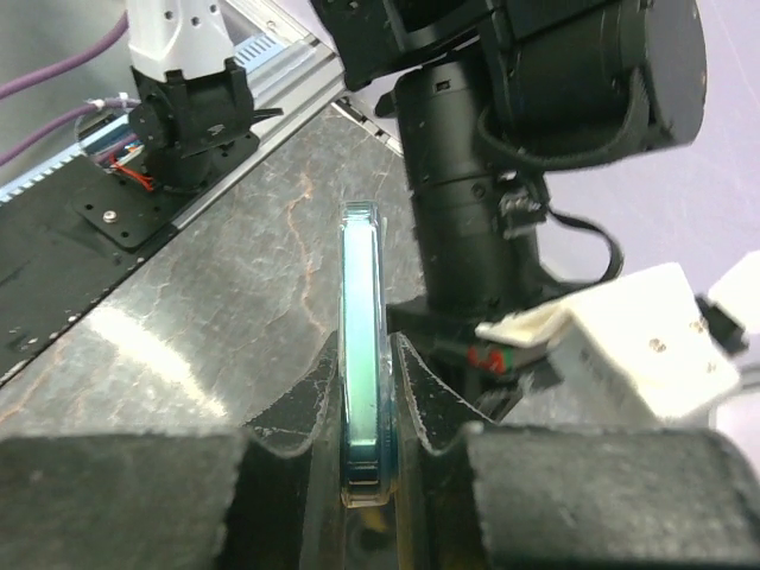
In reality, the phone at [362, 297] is 1.1 centimeters wide.
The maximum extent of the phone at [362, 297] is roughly 7.2 centimeters.
